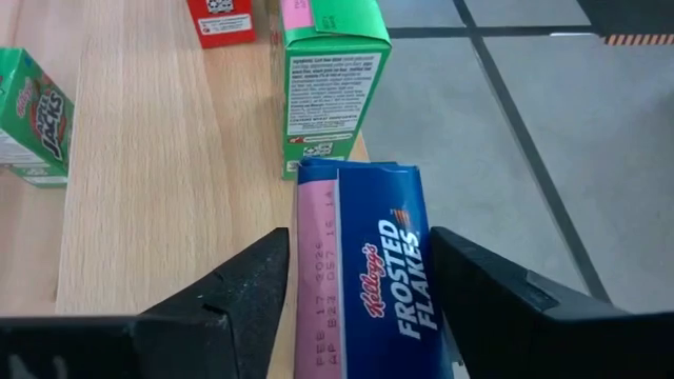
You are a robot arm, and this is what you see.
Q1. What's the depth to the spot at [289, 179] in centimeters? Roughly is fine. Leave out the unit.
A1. 24

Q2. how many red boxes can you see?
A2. just one

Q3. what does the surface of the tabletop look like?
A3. It's light brown with a fine wood grain.

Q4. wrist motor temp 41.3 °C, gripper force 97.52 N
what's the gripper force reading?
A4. 97.52 N

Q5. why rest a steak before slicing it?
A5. Resting lets the juices settle so less runs out when you cut it.

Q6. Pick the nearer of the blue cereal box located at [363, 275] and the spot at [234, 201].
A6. blue cereal box located at [363, 275]

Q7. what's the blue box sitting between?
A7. the two black gripper fingers

